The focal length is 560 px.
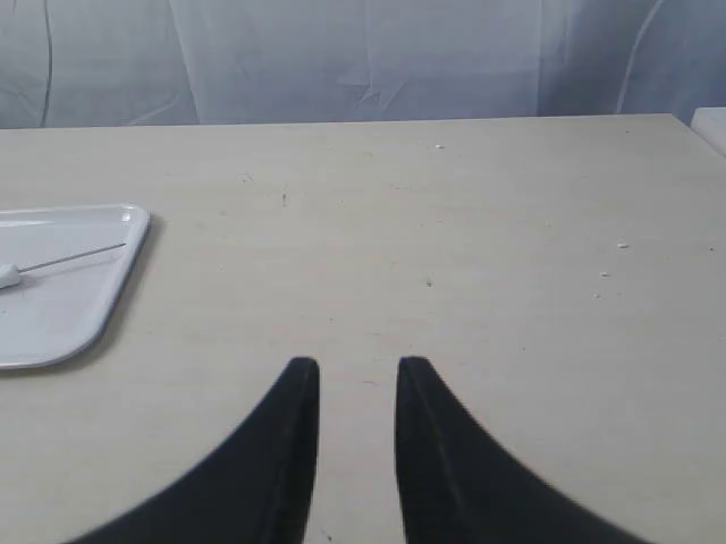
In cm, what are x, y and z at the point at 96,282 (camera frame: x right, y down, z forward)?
(-20.0, 2.6, 42.5)

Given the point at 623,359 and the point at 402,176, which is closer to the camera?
the point at 623,359

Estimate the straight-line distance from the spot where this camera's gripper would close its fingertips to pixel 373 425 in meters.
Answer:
0.206

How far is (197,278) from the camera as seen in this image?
0.429 metres

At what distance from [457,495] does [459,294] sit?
1.123ft

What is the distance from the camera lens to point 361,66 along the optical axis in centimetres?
73.4

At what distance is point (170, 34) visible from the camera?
28.60 inches

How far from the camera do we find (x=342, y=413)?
0.323 metres

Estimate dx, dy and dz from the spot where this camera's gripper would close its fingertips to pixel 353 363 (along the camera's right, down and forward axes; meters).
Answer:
(-0.005, 0.041, 0.233)

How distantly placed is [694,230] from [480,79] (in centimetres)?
36.3

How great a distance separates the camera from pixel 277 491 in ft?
0.228

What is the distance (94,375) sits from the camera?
35.1 centimetres

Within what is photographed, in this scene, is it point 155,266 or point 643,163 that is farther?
point 643,163

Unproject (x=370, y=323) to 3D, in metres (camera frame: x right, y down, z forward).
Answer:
(0.006, 0.052, 0.383)

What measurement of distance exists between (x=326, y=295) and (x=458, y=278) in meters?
0.101

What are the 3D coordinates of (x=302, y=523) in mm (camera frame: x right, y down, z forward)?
(-10, 48, 98)

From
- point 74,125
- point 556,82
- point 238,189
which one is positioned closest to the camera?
point 238,189

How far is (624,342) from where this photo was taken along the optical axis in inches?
14.31

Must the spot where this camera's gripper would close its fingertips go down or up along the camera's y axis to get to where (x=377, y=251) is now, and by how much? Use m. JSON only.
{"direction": "up", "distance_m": 0.030}

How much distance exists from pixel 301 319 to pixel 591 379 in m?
0.189

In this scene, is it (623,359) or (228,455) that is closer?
(228,455)

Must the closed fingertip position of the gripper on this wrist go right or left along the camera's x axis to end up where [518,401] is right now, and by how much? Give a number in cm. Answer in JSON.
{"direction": "right", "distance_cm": 9.2}

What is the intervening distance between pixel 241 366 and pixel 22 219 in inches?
11.08

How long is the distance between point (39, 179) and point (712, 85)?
81.3cm

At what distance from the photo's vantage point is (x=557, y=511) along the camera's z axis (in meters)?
0.066

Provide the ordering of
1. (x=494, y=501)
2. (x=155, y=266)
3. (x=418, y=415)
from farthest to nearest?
(x=155, y=266) > (x=418, y=415) > (x=494, y=501)

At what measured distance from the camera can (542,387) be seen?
0.335 m
